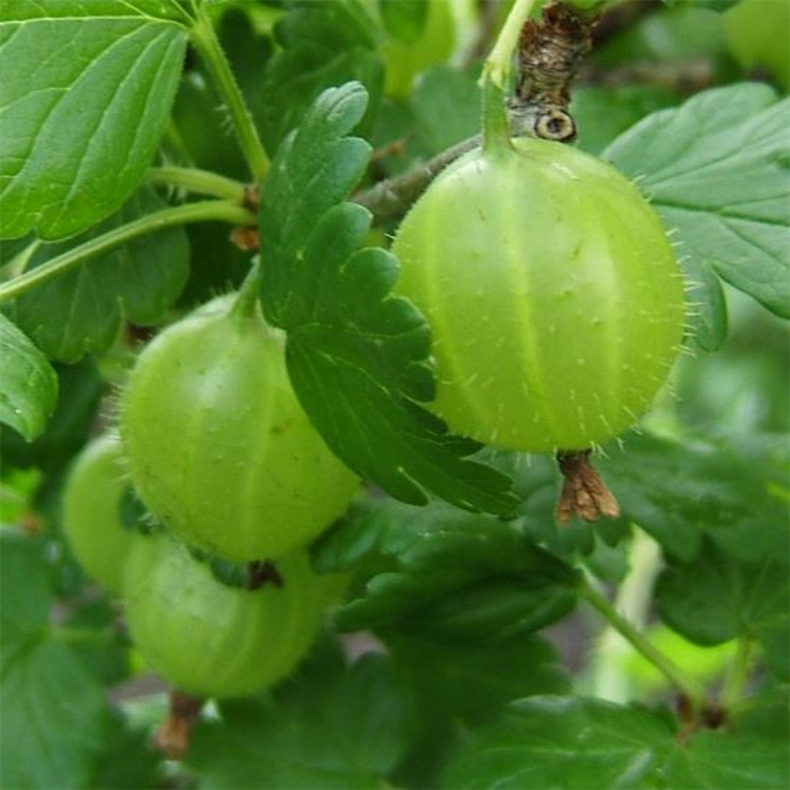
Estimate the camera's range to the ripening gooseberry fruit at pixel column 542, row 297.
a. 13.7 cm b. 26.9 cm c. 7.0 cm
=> a
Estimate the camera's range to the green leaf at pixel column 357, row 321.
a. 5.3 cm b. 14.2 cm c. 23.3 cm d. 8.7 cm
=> b
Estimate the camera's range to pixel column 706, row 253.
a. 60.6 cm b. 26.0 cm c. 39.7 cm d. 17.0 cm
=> d
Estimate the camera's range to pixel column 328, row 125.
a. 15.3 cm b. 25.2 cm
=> a
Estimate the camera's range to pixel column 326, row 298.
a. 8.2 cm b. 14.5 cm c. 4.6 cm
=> b
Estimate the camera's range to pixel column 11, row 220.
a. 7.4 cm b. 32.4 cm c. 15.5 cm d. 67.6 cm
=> c
